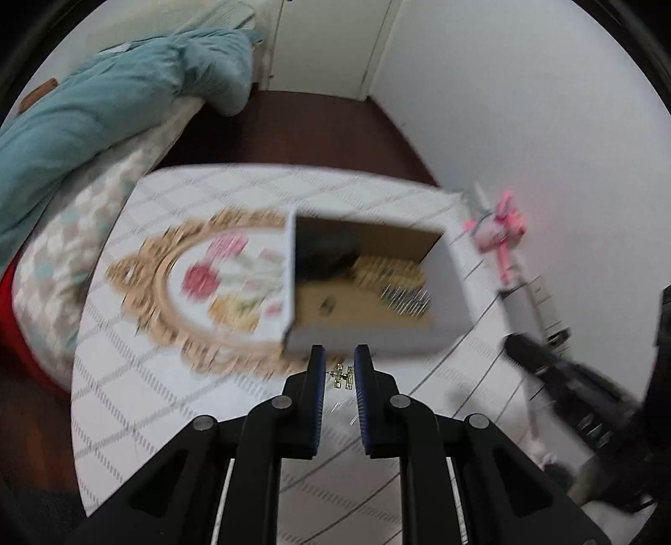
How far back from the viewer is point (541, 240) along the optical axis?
64.3 cm

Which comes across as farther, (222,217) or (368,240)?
(222,217)

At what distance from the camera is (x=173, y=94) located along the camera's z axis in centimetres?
37.1

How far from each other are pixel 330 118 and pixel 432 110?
2.366ft

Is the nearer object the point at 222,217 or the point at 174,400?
the point at 174,400

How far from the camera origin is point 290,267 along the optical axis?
8.05 inches

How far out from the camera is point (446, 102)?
0.97 m

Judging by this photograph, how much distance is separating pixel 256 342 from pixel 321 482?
14.7cm

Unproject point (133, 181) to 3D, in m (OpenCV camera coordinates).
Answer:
(-0.349, -0.177, 0.309)

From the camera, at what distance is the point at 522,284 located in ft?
2.42

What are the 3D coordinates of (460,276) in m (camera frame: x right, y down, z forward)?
(0.129, -0.010, 0.249)

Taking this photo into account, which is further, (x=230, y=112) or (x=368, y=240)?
(x=230, y=112)

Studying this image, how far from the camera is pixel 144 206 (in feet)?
0.92

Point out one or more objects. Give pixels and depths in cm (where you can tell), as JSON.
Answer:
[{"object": "open white cardboard box", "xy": [455, 289], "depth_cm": 25.5}, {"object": "small gold earring", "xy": [344, 376], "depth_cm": 23.9}, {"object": "ornate gold-framed oval tray", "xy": [176, 294], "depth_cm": 23.6}, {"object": "teal blanket", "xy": [105, 122]}]

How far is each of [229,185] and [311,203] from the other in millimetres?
127

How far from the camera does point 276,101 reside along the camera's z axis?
1.52 metres

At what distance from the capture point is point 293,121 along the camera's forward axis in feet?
4.46

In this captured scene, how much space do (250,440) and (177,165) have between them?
4.265ft
